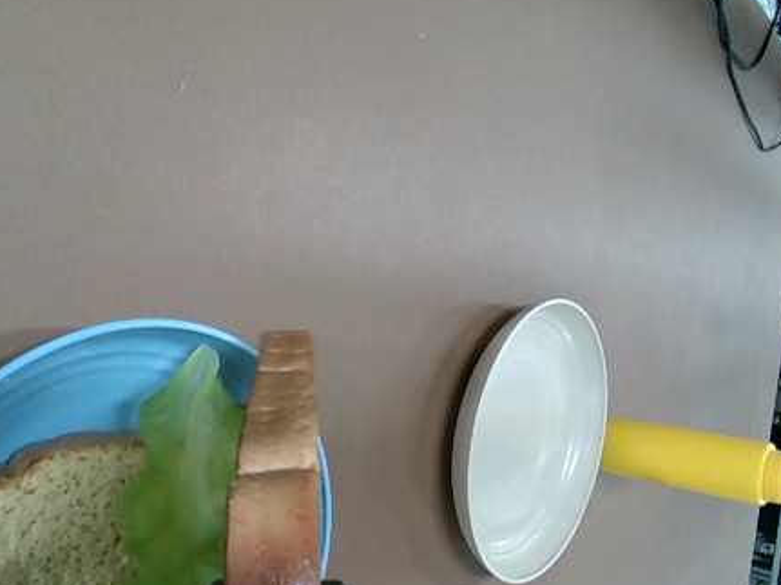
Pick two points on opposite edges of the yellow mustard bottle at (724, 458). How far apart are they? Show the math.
Actual size ≈ 4.6 cm
Edges: (717, 495), (730, 436)
Size in the image = √((730 - 717)² + (495 - 436)²) = 60 px
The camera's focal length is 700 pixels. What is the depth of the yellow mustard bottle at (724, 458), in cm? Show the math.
Depth = focal length · actual size / size in the image = 700 · 4.6 / 60 = 53.7 cm
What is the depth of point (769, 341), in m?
1.050
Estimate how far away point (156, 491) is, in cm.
24.4
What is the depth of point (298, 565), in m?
0.135
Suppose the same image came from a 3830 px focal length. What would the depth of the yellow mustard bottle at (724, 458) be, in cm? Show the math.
Depth = focal length · actual size / size in the image = 3830 · 4.6 / 60 = 293.6 cm
